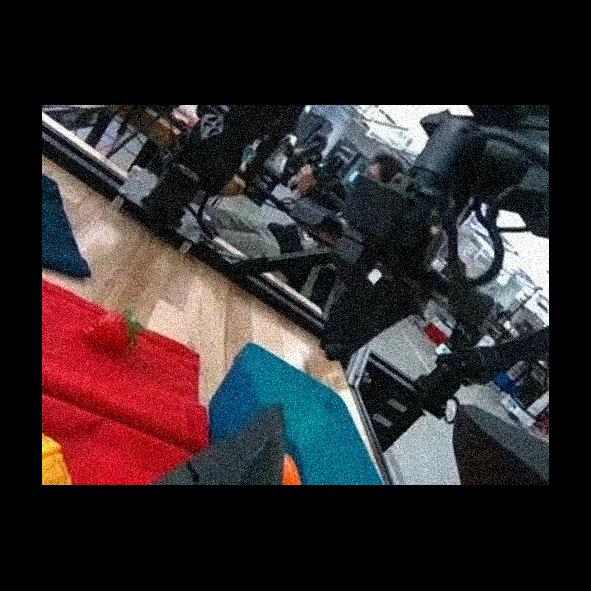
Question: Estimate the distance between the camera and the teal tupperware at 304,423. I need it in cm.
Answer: 48.6 centimetres

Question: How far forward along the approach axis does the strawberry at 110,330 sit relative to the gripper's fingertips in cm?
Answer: 26.9 centimetres

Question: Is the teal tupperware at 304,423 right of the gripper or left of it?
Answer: Left

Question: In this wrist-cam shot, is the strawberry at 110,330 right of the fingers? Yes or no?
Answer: No

